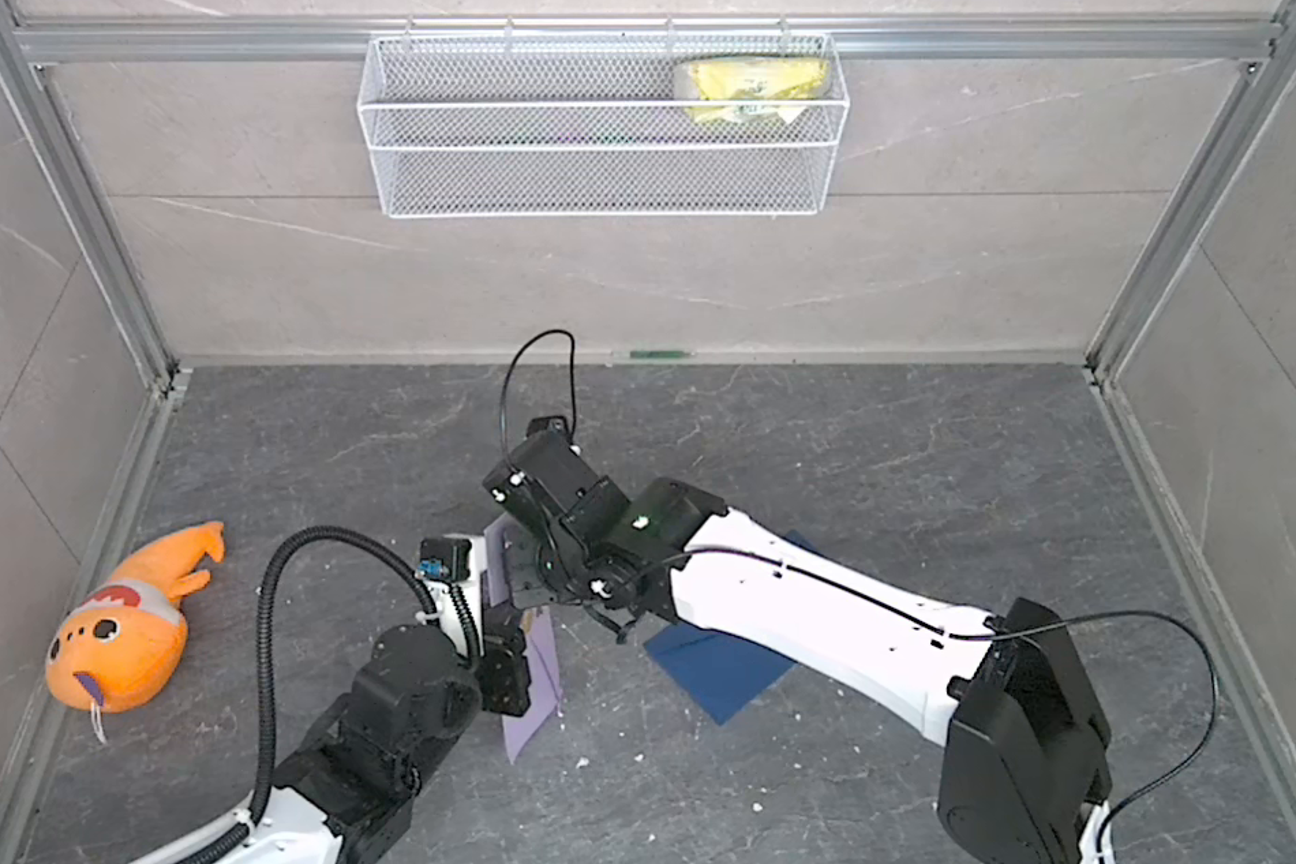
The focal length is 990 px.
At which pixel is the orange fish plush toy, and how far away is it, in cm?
(116, 649), 88.4 cm
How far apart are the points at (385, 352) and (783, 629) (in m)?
0.81
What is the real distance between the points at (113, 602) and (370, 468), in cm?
30.9
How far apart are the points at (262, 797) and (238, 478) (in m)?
0.60
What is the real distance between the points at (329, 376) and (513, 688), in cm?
59.7
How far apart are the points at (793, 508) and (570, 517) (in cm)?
49.7
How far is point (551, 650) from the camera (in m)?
0.94
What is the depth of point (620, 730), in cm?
92.7
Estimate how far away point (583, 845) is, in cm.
86.3
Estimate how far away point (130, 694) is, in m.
0.89
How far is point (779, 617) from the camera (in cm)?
56.7
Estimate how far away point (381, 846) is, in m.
0.64
